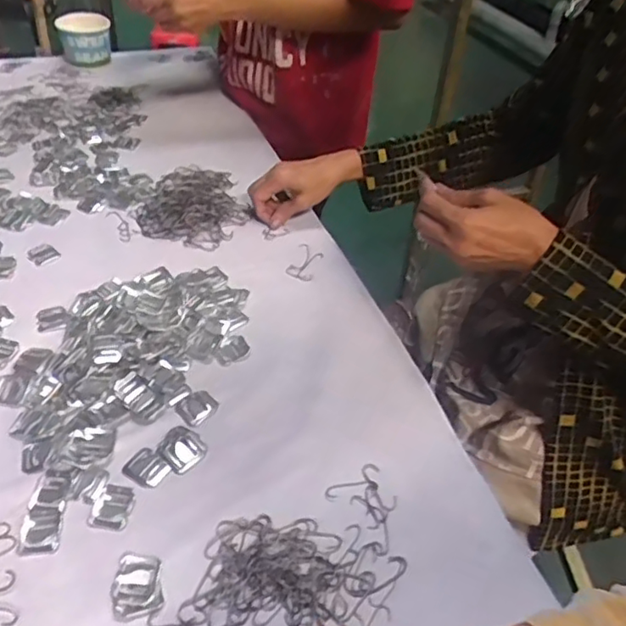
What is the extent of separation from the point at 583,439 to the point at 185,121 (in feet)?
2.43

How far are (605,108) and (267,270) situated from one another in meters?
0.39

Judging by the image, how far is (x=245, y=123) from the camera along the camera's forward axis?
0.99 meters

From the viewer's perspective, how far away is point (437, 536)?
1.640 ft

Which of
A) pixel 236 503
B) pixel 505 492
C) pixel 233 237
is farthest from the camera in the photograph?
pixel 233 237

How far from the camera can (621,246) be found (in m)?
0.54

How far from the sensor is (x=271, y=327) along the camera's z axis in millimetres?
655

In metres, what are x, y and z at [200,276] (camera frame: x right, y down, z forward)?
(-0.131, -0.042, 0.705)

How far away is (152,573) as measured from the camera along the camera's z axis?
1.485 ft

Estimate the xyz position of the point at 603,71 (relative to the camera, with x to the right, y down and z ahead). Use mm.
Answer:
(281, -233, 587)

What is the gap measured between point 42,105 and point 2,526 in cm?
75.1

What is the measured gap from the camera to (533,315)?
55.8cm

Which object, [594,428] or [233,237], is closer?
[594,428]

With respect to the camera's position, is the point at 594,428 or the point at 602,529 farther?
the point at 602,529

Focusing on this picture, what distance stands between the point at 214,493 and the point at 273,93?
2.252 ft

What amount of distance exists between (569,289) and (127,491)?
0.41 metres

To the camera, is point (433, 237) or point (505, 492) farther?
point (505, 492)

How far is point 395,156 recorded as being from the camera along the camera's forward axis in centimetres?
76.5

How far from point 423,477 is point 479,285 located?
0.37 meters

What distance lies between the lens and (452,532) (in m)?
0.51

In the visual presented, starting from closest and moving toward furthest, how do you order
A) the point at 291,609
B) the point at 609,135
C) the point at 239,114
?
1. the point at 291,609
2. the point at 609,135
3. the point at 239,114

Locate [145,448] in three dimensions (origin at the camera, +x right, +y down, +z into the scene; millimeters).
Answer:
(-149, 120, 539)

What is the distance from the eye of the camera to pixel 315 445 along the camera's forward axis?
55.7cm
